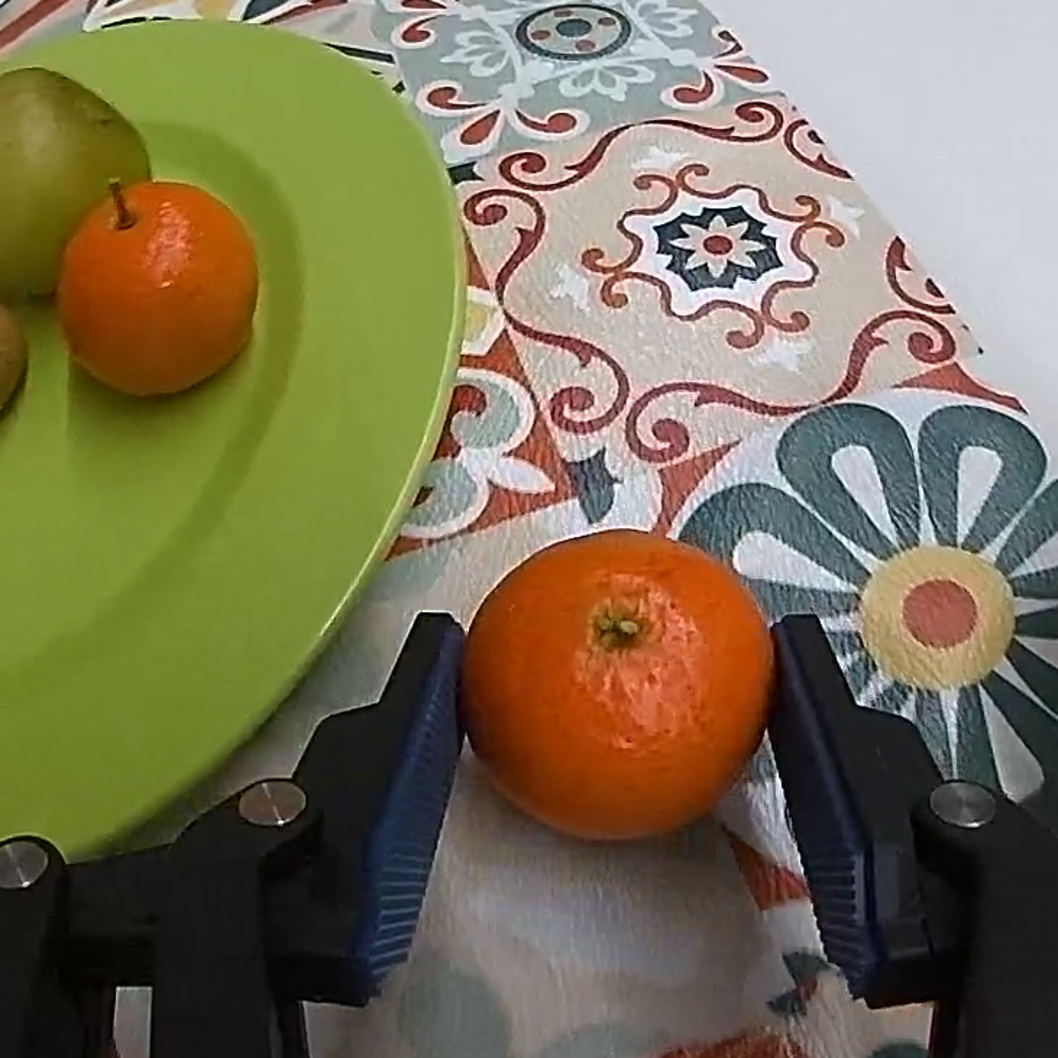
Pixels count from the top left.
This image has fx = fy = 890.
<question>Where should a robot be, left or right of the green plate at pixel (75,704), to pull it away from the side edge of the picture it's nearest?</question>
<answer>Right</answer>
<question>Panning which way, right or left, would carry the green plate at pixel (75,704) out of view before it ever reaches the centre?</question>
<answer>Right</answer>
